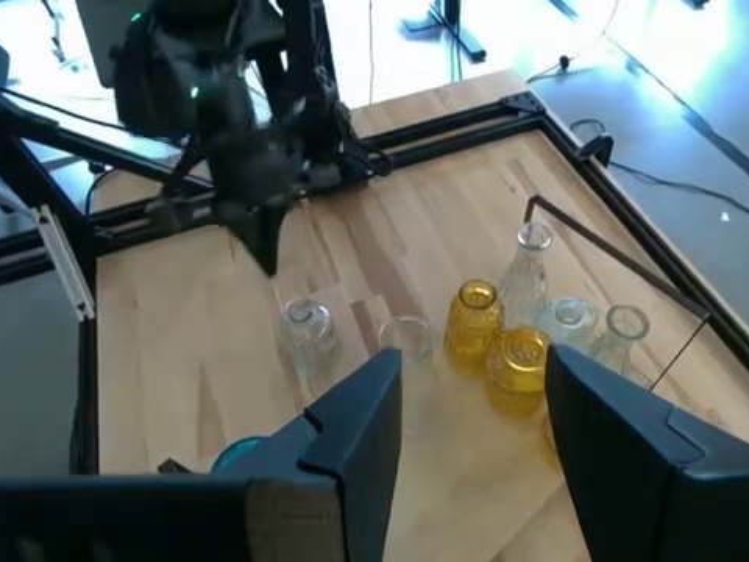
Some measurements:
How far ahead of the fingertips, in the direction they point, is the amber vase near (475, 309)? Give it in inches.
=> 13.6in
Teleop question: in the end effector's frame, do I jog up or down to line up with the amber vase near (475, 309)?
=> down
